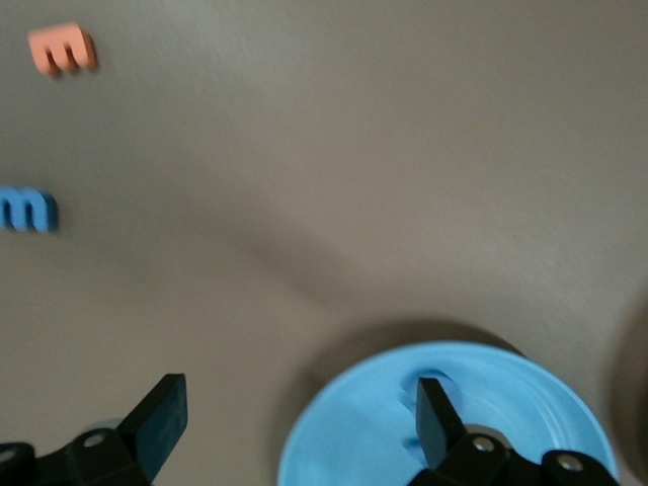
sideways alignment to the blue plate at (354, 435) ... right 2.8 cm
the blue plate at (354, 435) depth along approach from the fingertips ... 7.6 cm
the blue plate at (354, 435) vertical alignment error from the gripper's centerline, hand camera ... down 6.3 cm
